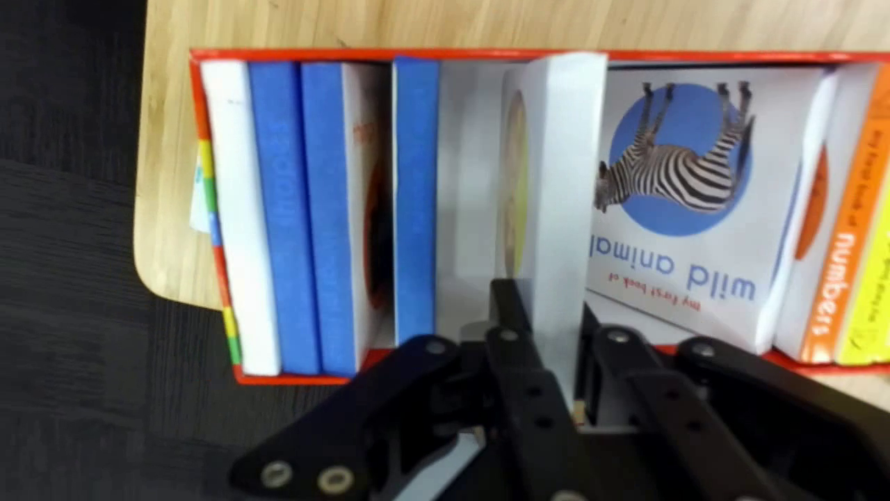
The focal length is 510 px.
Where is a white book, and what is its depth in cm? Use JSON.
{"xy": [224, 74], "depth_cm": 13.8}
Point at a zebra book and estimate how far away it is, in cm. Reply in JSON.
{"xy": [712, 136], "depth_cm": 18.3}
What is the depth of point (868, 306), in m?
0.17
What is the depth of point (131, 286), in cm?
111.2
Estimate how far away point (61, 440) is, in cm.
124.3
